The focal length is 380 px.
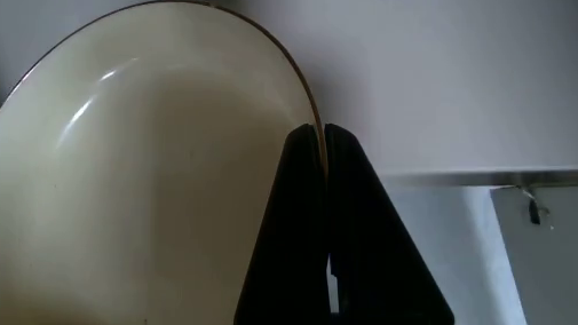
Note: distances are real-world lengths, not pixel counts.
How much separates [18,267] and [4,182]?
0.04 metres

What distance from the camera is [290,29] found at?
10.19 inches

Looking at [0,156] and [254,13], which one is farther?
[254,13]

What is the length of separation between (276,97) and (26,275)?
0.422ft

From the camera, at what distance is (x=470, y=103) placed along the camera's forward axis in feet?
0.73

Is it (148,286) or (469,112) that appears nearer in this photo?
(148,286)

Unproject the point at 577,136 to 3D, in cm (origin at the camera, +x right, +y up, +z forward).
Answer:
(16.2, 1.5, 20.8)

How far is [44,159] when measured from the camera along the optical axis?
174mm

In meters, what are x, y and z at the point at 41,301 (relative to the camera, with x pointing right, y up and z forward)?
(-0.102, -0.057, 0.158)

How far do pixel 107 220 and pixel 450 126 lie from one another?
193mm

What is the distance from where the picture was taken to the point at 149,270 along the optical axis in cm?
16.4

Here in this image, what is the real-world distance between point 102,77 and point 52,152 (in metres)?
0.04

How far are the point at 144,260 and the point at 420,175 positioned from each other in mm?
157

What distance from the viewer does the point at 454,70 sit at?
0.23 meters

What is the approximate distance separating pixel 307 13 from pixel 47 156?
0.592 feet

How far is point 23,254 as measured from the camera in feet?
0.54

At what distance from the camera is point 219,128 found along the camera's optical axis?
0.538 ft

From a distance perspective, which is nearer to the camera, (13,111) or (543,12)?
(13,111)

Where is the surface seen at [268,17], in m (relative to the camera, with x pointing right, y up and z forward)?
(-0.014, 0.103, 0.263)

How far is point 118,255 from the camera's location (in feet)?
0.55

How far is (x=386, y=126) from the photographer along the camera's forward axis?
0.23m
